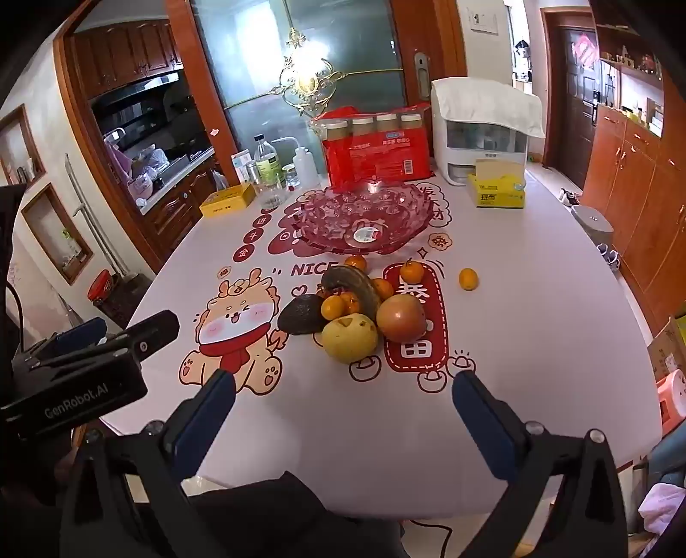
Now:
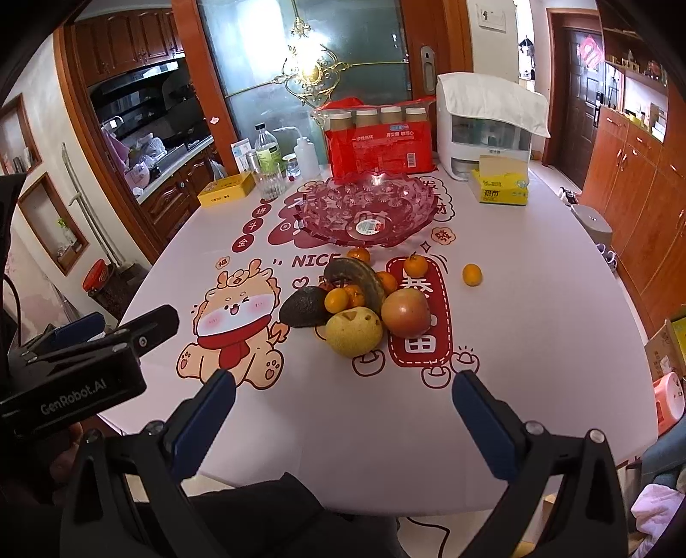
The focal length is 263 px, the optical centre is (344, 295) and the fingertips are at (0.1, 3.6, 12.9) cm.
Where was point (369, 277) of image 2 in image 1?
[365, 284]
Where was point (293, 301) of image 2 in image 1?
[291, 309]
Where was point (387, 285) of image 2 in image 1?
[383, 291]
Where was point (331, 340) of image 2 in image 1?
[327, 346]
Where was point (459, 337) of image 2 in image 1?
[455, 342]
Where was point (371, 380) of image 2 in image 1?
[368, 385]
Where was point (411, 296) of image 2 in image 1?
[406, 302]
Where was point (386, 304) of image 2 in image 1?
[381, 310]
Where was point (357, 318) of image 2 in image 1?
[352, 325]
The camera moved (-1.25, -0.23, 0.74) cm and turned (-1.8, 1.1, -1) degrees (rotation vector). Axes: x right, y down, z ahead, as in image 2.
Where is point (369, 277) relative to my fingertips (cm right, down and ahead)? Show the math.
In image 1: (365, 284)
Lens distortion: small
Corrected for the turn = (365, 284) rotated by (1.8, -1.1, 1) degrees = (360, 276)
Shift in x = 360 - 369 = -9 px, too small to triangulate
Depth by eye: about 36.0 cm
Right of the camera: about 3.6 cm
Down from the camera: about -2.4 cm
Offset = (right, down, depth) - fingertips = (3.6, -2.4, 36.0) - (0.1, 3.6, 12.9) = (3.5, -6.0, 23.1) cm
Would closing now pinch that exact spot? no
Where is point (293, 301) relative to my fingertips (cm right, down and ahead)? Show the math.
In image 1: (291, 309)
Lens distortion: small
Corrected for the turn = (291, 309) rotated by (1.8, -1.1, 1) degrees = (286, 300)
Shift in x = 286 - 293 = -7 px, too small to triangulate
Depth by eye: about 37.6 cm
Right of the camera = (x - centre x) * depth / focal length = (293 - 344) * 37.6 / 263 = -7.3 cm
Down from the camera = (y - centre y) * depth / focal length = (301 - 295) * 37.6 / 263 = 0.9 cm
Offset = (right, down, depth) - fingertips = (-7.3, 0.9, 37.6) - (0.1, 3.6, 12.9) = (-7.4, -2.7, 24.7) cm
Would closing now pinch that exact spot? no
